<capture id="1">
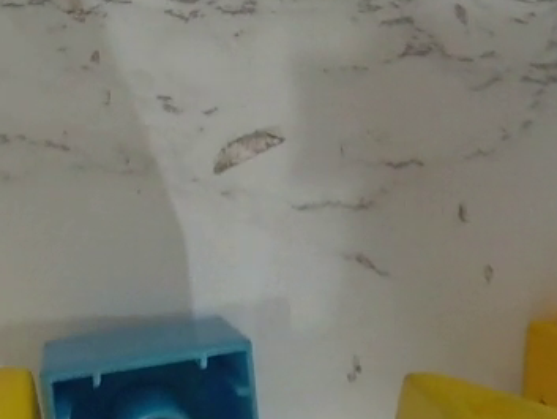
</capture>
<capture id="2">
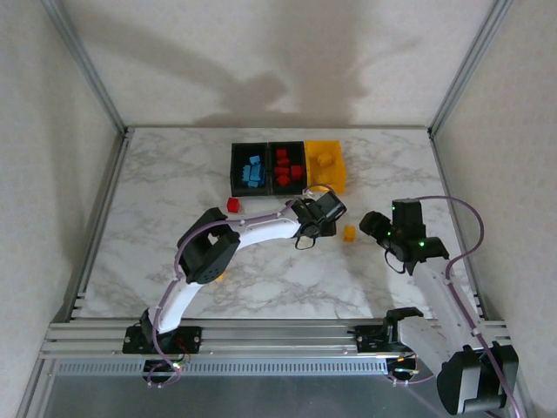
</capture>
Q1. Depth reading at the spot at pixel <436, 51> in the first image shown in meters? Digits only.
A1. 0.130

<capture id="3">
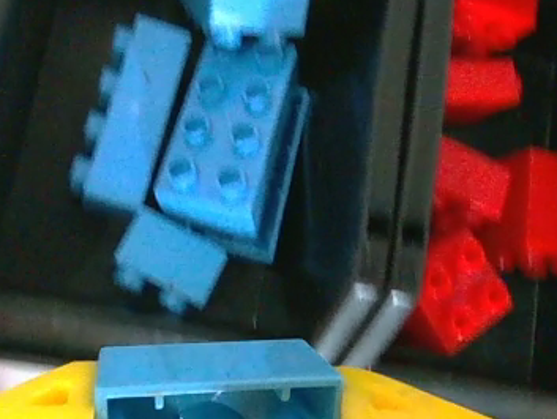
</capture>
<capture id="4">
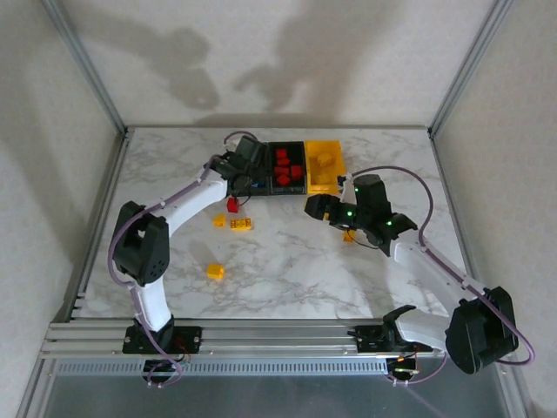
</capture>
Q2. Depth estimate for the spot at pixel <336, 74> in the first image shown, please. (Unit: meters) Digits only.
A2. 0.123

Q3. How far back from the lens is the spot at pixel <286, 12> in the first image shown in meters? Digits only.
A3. 0.119

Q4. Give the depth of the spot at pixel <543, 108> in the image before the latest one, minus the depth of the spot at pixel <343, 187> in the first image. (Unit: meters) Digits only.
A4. 0.166

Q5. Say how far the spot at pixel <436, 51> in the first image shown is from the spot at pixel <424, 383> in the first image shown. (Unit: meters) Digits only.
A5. 0.071

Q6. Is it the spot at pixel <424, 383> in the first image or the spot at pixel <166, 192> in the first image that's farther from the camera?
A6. spot at pixel <166, 192> in the first image

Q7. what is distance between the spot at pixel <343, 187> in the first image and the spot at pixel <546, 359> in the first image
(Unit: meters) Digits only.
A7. 0.058

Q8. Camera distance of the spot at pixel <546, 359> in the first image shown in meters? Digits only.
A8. 0.136

